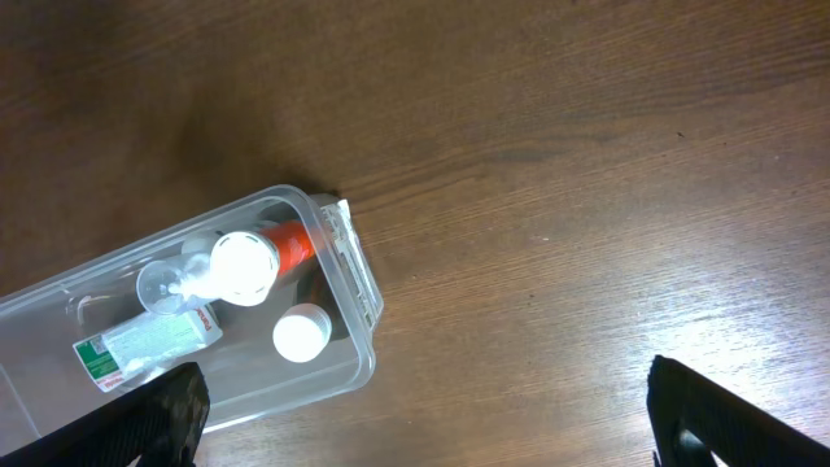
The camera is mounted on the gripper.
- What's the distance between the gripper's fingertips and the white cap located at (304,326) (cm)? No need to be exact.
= 16
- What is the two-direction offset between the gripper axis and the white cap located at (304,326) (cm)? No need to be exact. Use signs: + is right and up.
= (-6, -8)
